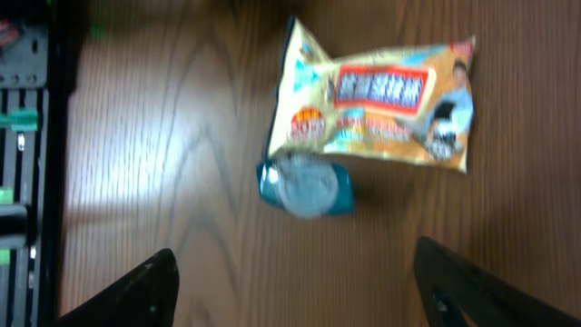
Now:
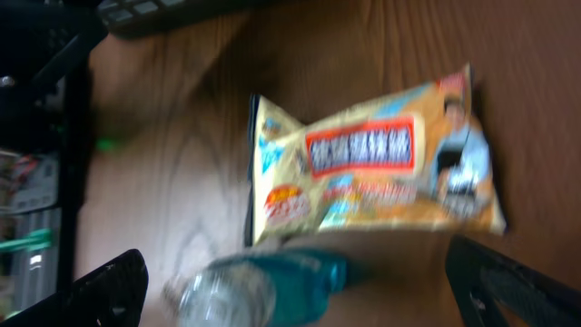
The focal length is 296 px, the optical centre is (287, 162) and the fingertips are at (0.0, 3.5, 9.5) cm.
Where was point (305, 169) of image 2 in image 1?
[331, 97]
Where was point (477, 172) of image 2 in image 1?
[460, 125]
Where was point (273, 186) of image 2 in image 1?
[302, 106]
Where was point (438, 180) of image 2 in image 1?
[429, 126]
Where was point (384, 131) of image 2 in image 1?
[403, 77]
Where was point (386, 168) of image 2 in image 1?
[395, 109]
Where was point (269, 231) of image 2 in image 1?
[288, 145]
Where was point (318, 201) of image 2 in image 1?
[332, 127]
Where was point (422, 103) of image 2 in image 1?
[438, 60]
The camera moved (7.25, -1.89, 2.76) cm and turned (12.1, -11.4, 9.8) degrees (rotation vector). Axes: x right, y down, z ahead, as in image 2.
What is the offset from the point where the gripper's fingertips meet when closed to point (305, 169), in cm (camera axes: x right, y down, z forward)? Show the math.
In image 1: (331, 97)
Lens distortion: small
Corrected for the turn = (331, 97) rotated by (-12.1, 11.4, -9.8) degrees = (385, 147)
Shift in x = 385 - 305 = 80 px
Pixels from centre = 385 - 287 = 98 px
Depth = (focal length * move right - pixels from centre * move ahead) / shift = (296 * 7.25 - 98 * 2.76) / 80 = (2146 - 270.48) / 80 = 1875.52 / 80 = 23.4 cm
Right of the camera = (x - centre x) * depth / focal length = (305 - 287) * 23.4 / 296 = 1.4 cm
Down from the camera = (y - centre y) * depth / focal length = (169 - 162) * 23.4 / 296 = 0.6 cm
From the fingertips = (right, down, depth) - fingertips = (1.4, 0.6, 23.4) - (0.0, 3.5, 9.5) = (1.4, -2.9, 13.9) cm
Is that point where the fingertips would close? no
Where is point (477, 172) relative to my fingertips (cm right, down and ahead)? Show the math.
In image 1: (460, 125)
Lens distortion: small
Corrected for the turn = (460, 125) rotated by (-12.1, 11.4, -9.8) degrees = (542, 148)
Shift in x = 542 - 477 = 65 px
Pixels from centre = 542 - 287 = 255 px
Depth = (focal length * move right - pixels from centre * move ahead) / shift = (296 * 7.25 - 255 * 2.76) / 65 = (2146 - 703.8) / 65 = 1442.2 / 65 = 22.2 cm
Right of the camera = (x - centre x) * depth / focal length = (477 - 287) * 22.2 / 296 = 14.2 cm
Down from the camera = (y - centre y) * depth / focal length = (172 - 162) * 22.2 / 296 = 0.8 cm
From the fingertips = (right, down, depth) - fingertips = (14.2, 0.8, 22.2) - (0.0, 3.5, 9.5) = (14.2, -2.7, 12.7) cm
Is that point where the fingertips would close? no
